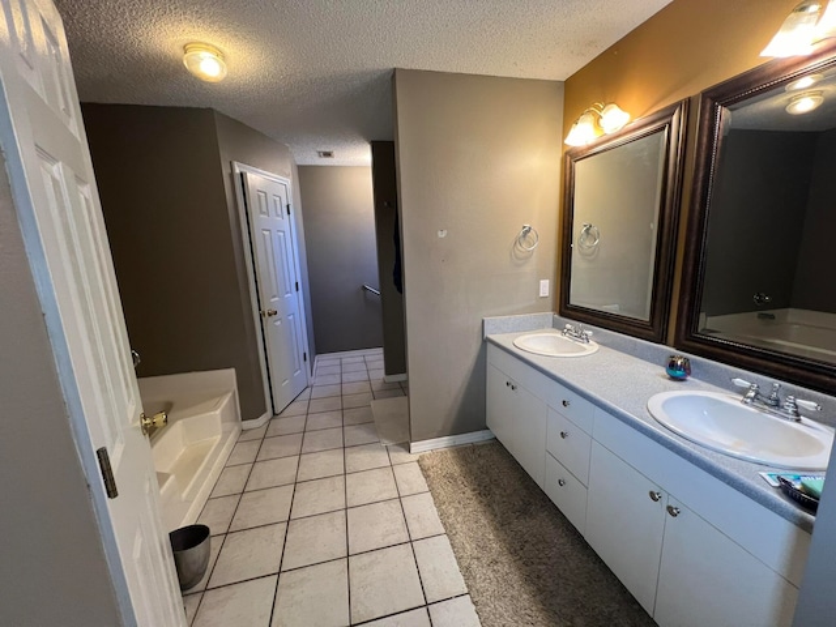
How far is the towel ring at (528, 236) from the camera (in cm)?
228.3
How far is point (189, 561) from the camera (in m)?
1.461
